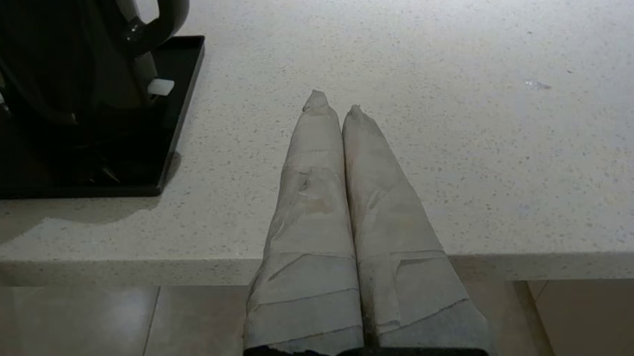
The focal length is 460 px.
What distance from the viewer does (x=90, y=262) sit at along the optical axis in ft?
1.117

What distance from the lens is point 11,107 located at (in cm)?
38.3

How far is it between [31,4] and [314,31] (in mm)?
319

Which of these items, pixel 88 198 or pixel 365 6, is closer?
pixel 88 198

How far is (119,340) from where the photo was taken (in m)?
1.126

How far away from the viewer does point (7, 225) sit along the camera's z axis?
0.361m

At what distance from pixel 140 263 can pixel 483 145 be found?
0.305 meters

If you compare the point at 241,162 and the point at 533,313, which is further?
the point at 533,313

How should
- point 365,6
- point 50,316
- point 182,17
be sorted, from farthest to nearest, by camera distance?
point 50,316 > point 365,6 > point 182,17

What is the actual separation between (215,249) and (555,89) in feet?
1.214

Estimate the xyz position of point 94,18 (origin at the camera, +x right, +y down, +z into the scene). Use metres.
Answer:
(-0.170, -0.121, 0.337)

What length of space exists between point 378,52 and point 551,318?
0.894 metres

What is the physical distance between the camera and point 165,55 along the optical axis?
0.519m

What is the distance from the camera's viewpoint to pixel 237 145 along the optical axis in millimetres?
418

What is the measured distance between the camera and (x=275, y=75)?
492 mm

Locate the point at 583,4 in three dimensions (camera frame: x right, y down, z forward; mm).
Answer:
(342, -223, 585)

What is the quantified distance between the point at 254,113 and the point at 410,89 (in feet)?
0.530

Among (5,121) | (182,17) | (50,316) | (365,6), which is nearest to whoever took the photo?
(182,17)

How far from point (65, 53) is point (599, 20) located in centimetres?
59.0

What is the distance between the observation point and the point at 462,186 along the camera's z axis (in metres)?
0.382

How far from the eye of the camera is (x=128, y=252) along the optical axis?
0.343 meters

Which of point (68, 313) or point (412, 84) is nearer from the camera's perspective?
point (412, 84)

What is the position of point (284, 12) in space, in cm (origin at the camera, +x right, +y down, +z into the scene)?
(-4.3, -21.7, 59.0)
